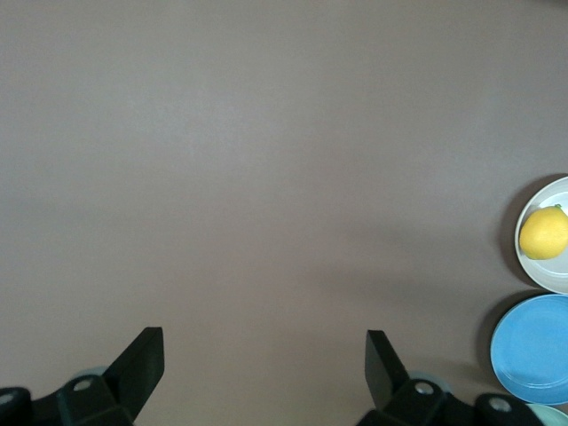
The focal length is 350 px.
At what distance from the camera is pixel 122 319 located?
631mm

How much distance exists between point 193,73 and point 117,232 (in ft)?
1.008

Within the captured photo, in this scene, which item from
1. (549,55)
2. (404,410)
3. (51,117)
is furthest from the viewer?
(51,117)

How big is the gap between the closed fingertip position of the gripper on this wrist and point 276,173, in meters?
0.441

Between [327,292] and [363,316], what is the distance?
77 mm

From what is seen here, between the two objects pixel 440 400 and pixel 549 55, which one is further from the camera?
pixel 549 55

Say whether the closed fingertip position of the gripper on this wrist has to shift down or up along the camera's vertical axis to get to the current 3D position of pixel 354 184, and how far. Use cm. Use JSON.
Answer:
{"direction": "up", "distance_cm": 11.7}

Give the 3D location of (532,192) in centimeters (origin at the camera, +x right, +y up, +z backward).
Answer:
(40.8, 4.1, -56.6)

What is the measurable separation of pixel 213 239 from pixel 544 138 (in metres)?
0.575

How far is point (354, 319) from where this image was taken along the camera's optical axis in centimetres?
61.0

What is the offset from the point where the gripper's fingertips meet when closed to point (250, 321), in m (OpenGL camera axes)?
(-0.055, -0.127, -0.455)

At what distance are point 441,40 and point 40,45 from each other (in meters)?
0.662

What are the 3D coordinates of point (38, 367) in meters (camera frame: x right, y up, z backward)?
(-0.473, -0.288, -0.651)

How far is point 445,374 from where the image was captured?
61.5cm

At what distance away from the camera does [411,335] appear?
1.996 feet

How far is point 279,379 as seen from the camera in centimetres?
63.1

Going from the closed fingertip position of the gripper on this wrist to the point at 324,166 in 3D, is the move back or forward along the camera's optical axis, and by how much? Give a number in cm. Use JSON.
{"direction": "forward", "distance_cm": 41.4}

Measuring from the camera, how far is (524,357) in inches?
23.41

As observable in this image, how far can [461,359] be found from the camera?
610mm

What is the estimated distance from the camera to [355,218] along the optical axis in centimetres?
58.7

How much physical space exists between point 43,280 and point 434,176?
0.720 m

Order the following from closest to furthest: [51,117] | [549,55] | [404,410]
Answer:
[404,410], [549,55], [51,117]

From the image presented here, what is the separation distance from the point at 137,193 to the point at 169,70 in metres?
0.216

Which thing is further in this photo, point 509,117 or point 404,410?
point 509,117

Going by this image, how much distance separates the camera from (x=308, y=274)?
0.603 m

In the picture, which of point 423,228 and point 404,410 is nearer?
point 404,410

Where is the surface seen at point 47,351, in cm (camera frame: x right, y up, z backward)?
(-45.4, -25.6, -64.6)
